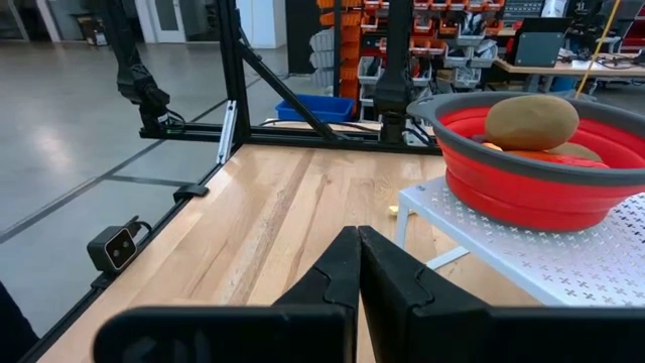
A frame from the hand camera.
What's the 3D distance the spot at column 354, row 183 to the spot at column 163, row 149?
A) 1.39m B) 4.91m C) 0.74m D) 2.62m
D
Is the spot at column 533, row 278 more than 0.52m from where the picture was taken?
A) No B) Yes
A
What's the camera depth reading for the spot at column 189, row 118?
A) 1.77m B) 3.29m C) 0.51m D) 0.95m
B
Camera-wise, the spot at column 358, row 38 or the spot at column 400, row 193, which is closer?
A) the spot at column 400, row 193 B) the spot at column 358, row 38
A
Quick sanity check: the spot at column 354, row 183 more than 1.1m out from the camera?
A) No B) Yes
A
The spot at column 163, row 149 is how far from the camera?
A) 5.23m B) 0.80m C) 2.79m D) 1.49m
C
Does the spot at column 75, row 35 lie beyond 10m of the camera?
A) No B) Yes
A
